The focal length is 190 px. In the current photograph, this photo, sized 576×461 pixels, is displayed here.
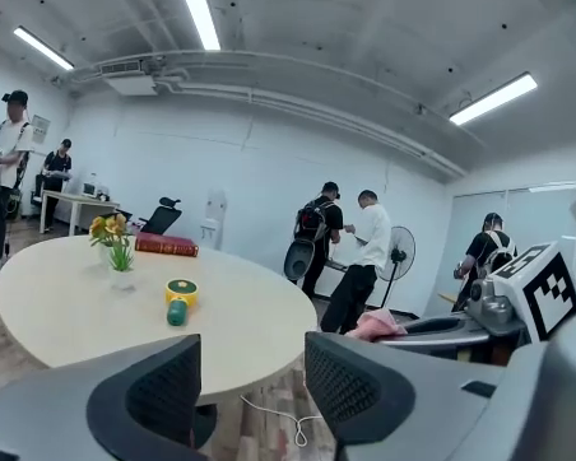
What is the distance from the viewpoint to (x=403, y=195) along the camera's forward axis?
3489 millimetres

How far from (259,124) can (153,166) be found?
200.3 cm

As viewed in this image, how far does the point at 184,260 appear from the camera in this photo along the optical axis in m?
0.714

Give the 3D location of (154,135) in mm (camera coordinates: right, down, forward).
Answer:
(-2342, -1797, 2831)

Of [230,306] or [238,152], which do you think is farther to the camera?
[238,152]

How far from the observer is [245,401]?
85.5 centimetres

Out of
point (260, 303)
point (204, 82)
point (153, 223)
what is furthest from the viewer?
point (204, 82)

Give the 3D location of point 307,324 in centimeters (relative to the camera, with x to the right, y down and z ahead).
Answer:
(5.9, 25.2, 49.5)

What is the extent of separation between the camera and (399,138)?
291.6cm

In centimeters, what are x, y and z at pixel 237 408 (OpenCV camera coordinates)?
(-23.6, 97.7, 79.4)

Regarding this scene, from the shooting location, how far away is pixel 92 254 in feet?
1.477

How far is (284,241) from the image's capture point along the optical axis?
312.0 centimetres

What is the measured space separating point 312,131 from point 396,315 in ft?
12.119

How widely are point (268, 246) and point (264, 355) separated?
9.112ft

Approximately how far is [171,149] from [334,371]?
3.773m

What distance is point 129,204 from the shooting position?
2.751 meters

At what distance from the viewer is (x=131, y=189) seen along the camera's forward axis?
9.049 ft

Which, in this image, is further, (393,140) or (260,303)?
(393,140)

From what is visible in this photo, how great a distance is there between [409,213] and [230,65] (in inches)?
158.01

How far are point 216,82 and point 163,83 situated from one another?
35.53 inches

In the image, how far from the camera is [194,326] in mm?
330

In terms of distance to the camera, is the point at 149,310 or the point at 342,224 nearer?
the point at 149,310

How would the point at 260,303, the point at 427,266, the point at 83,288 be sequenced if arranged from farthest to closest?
1. the point at 427,266
2. the point at 260,303
3. the point at 83,288
